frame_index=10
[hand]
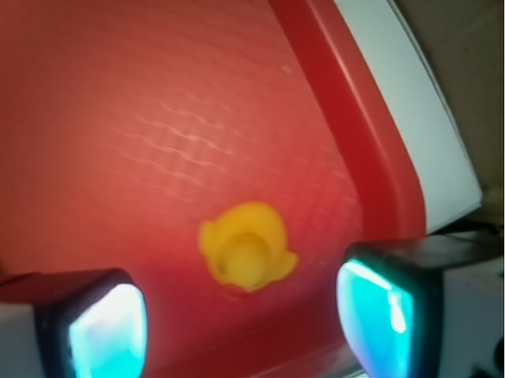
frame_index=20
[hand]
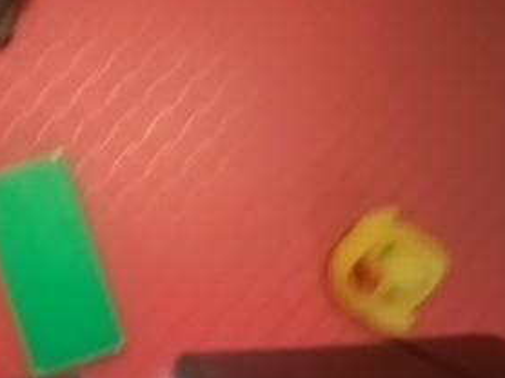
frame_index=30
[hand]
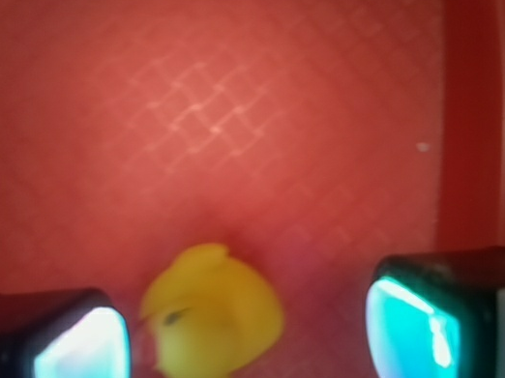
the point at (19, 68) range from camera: 3 inches
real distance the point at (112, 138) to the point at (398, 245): 4 inches
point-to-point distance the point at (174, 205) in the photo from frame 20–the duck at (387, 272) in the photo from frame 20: 3 inches
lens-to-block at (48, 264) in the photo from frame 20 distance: 7 inches
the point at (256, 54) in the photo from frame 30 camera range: 4 inches
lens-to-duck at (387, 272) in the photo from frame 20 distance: 8 inches
